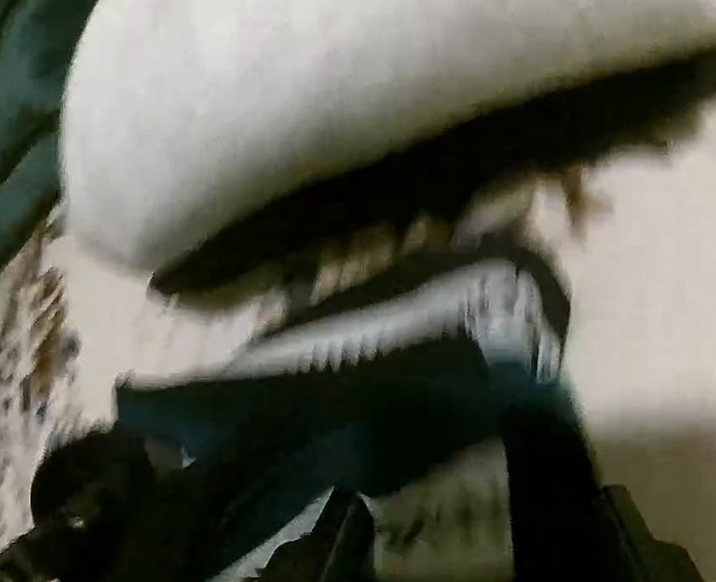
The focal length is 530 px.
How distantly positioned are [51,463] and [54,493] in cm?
1.6

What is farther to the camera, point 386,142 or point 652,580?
point 386,142

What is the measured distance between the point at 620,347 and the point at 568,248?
0.033 m

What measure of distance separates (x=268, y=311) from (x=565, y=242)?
4.71 inches

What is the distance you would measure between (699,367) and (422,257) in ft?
0.306

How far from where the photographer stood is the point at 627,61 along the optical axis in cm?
11.2

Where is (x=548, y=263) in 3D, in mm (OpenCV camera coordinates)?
(54, -9, 142)

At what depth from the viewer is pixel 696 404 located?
0.346 feet

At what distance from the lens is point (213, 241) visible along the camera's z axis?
0.681 ft

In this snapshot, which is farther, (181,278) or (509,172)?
(181,278)

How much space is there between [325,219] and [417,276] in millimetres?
46

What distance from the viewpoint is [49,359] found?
0.371 metres

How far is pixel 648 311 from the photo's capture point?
4.75 inches

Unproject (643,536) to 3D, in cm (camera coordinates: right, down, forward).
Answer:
(5.2, 4.5, 7.8)

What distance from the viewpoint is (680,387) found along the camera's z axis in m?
0.109

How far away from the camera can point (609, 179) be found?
139 millimetres

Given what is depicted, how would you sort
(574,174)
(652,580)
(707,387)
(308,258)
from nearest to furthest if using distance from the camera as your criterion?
(652,580) → (707,387) → (574,174) → (308,258)

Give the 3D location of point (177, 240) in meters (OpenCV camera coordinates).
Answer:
(-0.069, -0.020, 0.191)

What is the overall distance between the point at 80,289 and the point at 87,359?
0.070 m

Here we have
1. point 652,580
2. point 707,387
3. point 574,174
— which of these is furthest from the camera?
point 574,174

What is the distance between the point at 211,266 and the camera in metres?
0.222

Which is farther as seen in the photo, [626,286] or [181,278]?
[181,278]

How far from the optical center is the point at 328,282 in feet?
0.640
